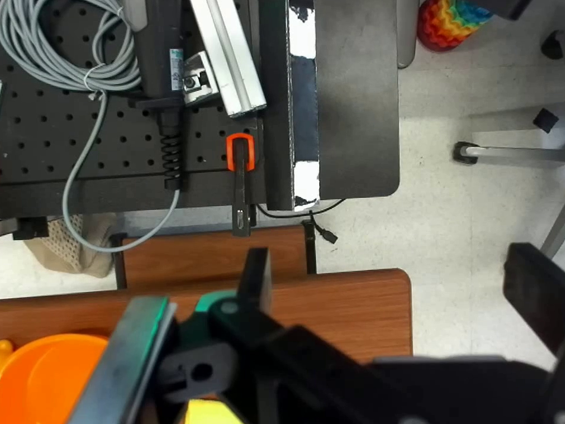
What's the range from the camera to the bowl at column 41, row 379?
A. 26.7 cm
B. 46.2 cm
B
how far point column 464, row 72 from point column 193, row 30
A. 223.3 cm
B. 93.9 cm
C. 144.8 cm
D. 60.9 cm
B
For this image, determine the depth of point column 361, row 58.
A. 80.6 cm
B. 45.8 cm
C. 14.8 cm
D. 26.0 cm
B
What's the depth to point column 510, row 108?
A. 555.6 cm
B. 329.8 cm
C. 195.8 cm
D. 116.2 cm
D
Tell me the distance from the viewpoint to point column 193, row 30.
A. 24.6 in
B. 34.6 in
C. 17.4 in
C
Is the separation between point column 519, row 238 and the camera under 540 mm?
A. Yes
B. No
B
